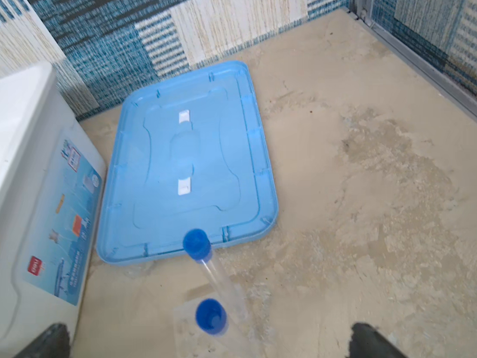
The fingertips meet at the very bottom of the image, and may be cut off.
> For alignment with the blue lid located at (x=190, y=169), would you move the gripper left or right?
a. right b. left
b.
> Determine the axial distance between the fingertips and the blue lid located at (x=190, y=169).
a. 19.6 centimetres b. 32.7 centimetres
b.
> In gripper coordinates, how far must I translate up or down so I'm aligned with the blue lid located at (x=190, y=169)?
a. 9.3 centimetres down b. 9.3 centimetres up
a.
